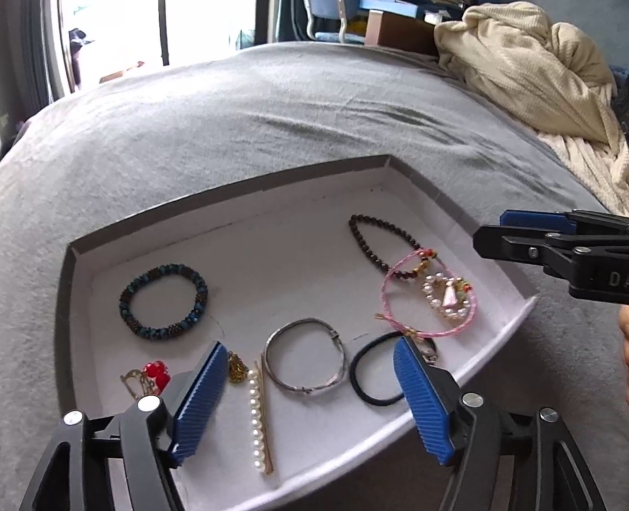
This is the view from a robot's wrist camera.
From the viewpoint of this photo, the point at (512, 343) is 174 mm away.
The z-distance from the camera to the point at (398, 472) is 115 mm.
Measured from the camera, the point at (335, 271) sits behind the point at (315, 449) by 81 mm.
